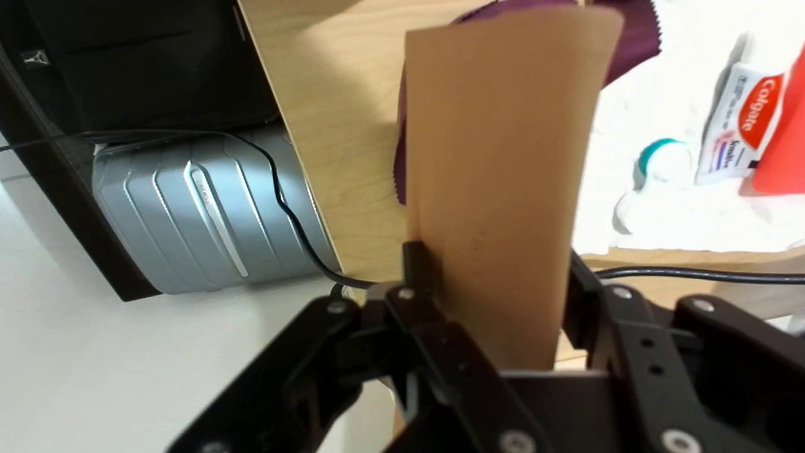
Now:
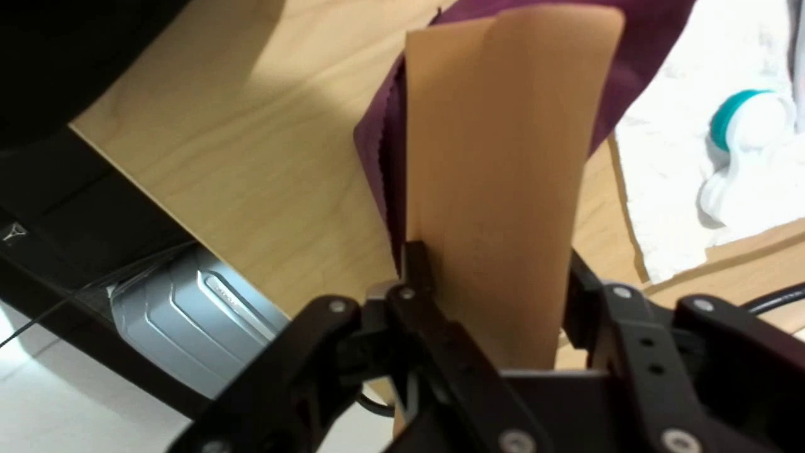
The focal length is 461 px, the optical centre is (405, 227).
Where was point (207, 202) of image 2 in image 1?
[289, 64]
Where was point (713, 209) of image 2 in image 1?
[624, 216]
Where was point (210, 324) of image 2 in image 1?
[179, 212]
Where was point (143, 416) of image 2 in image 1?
[80, 276]
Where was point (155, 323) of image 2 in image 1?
[129, 192]
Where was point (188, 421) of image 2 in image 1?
[118, 299]
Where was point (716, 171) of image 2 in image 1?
[634, 189]
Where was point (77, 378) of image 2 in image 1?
[33, 217]
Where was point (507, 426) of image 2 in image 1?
on the gripper
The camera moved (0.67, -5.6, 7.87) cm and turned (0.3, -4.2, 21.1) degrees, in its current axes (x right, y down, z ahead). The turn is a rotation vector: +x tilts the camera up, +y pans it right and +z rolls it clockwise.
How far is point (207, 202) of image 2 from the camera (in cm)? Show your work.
Match in image 1: (289, 64)
Lens distortion: small
Without the rotation = (289, 64) rotated by (-0.3, 4.2, -21.1) degrees = (275, 115)
Shift in y = 115 − 202 = -87 px
Pixels from centre = 115 − 227 = -112 px
Depth = (focal length × move down − pixels from centre × move ahead) / shift = (461 × (-5.6) − (-112) × 7.87) / (-87) = (-2581.6 − (-881.44)) / (-87) = -1700.16 / (-87) = 19.5 cm
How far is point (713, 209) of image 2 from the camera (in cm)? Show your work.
Match in image 1: (624, 216)
Lens distortion: small
Without the rotation = (624, 216) rotated by (-0.3, 4.2, -21.1) degrees = (647, 131)
Shift in y = 131 − 209 = -78 px
Pixels from centre = 131 − 227 = -96 px
Depth = (focal length × move down − pixels from centre × move ahead) / shift = (461 × (-5.6) − (-96) × 7.87) / (-78) = (-2581.6 − (-755.52)) / (-78) = -1826.08 / (-78) = 23.4 cm
